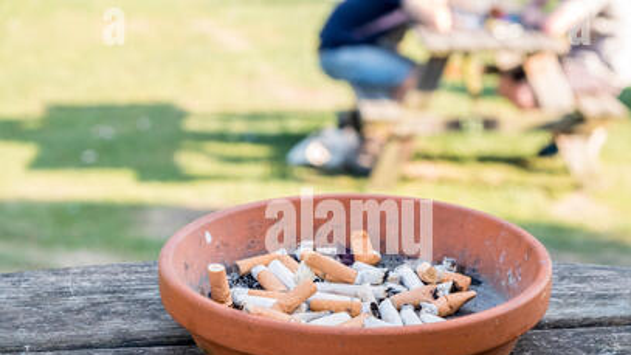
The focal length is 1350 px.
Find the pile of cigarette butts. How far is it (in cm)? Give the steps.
Pixel: (341, 287)
Edge pixels: (211, 281), (475, 293)
Span in the image = √((475 − 211)² + (293 − 281)²) = 264 px
Real span ≈ 13.7 cm
Distance from the camera = focal length × real span ÷ span in the image = 1350 × 13.7 ÷ 264 = 70.1 cm
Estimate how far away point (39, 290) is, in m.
0.76
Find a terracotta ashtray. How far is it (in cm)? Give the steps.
Pixel: (357, 346)
Edge pixels: (162, 296), (546, 299)
Span in the image = √((546 − 162)² + (299 − 296)²) = 384 px
Real span ≈ 18.0 cm
Distance from the camera = focal length × real span ÷ span in the image = 1350 × 18.0 ÷ 384 = 63.3 cm
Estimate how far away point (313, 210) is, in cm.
76.9
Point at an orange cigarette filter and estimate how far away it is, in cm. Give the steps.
Pixel: (329, 267)
Edge pixels: (301, 256), (355, 279)
Span in the image = √((355 − 301)² + (279 − 256)²) = 59 px
Real span ≈ 3.1 cm
Distance from the camera = focal length × real span ÷ span in the image = 1350 × 3.1 ÷ 59 = 70.9 cm
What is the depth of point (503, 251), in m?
0.72
